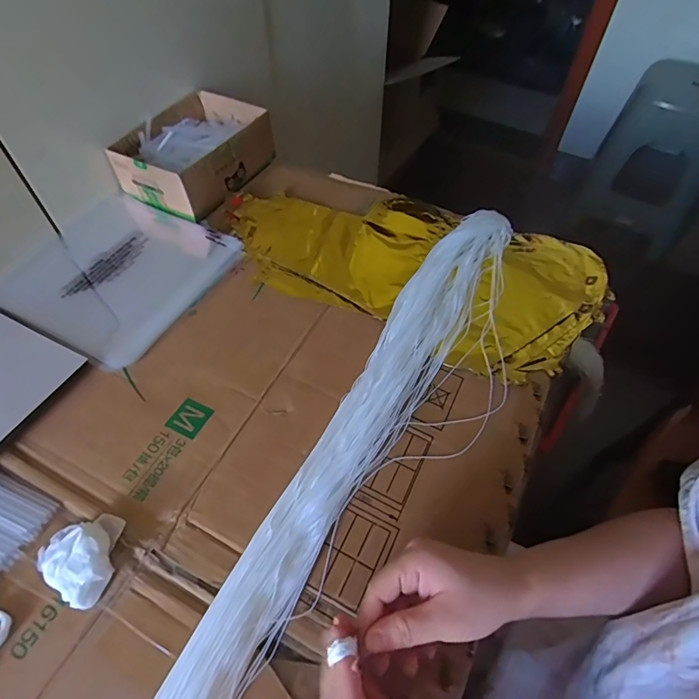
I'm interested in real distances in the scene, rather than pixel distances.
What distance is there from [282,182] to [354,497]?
488mm

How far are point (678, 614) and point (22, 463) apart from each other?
0.508 metres

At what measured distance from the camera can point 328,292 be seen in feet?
1.697

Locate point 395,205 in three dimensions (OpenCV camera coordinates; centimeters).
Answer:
(6.3, -19.8, 62.2)

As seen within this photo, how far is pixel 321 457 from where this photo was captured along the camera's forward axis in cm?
38.8

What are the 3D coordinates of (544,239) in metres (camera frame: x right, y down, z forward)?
(0.254, -0.143, 0.590)

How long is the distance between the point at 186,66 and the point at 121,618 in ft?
2.475

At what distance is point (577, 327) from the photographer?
517mm

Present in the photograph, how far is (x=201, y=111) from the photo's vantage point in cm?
67.8

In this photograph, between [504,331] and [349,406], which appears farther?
[504,331]

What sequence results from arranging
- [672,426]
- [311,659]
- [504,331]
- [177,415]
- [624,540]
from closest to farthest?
[311,659]
[624,540]
[177,415]
[504,331]
[672,426]

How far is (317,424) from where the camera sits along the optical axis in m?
0.428

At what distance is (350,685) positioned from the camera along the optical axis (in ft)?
0.830

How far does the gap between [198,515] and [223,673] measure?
0.114 meters

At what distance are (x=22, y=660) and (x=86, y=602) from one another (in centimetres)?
5.1

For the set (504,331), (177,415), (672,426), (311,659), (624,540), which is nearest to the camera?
(311,659)

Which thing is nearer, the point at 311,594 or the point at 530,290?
the point at 311,594

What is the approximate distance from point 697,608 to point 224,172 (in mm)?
634

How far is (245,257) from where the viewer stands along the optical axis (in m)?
0.551

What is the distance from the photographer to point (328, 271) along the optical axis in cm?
53.3

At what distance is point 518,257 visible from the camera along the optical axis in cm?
55.9

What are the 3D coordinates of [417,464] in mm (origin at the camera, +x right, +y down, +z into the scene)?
(62, 104, 408)

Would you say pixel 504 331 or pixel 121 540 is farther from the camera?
pixel 504 331
